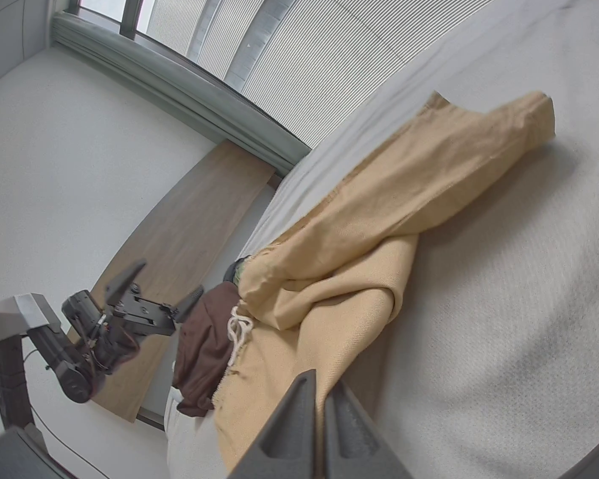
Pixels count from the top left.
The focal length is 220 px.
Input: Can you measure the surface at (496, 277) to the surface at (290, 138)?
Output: Around 132.0 centimetres, point to point.
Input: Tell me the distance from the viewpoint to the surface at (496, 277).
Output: 8.7 centimetres.
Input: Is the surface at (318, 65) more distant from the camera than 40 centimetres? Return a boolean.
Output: True
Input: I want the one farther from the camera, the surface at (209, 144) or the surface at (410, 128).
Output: The surface at (209, 144) sits farther back.
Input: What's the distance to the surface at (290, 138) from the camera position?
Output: About 124.6 centimetres.
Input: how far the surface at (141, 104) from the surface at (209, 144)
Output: Somewhere around 58.4 centimetres.
